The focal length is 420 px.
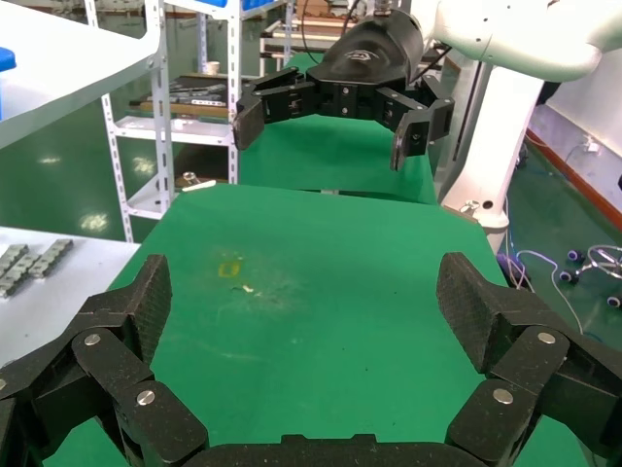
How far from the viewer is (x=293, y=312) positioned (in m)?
0.577

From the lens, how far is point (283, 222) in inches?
29.84

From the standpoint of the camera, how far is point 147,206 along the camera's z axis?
61.79 inches

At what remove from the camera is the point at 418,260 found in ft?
2.330

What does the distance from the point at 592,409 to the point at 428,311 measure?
1.711 feet

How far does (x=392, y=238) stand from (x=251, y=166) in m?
1.743

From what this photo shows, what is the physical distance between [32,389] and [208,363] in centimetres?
42.1

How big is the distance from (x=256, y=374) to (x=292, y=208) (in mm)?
382

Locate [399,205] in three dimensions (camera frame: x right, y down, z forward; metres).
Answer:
(0.173, -0.054, 0.853)

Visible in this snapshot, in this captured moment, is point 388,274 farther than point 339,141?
No

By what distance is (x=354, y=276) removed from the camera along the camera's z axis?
0.656 metres

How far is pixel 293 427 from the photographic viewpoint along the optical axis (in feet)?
1.437

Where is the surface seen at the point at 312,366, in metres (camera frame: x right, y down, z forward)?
(0.001, 0.159, 0.507)

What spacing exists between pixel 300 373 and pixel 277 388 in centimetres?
3.6

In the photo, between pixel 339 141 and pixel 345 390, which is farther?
pixel 339 141

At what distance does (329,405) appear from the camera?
1.528ft

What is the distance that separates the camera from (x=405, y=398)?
0.487 m

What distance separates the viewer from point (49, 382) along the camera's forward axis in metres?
0.094

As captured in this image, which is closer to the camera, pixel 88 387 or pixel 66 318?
pixel 88 387

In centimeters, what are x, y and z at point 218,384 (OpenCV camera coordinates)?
(-10.5, 17.1, 46.7)

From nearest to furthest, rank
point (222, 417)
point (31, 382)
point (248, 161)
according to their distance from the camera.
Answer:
point (31, 382) < point (222, 417) < point (248, 161)

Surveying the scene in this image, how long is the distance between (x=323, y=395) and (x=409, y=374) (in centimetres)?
11.2

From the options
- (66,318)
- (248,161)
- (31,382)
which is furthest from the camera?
(248,161)
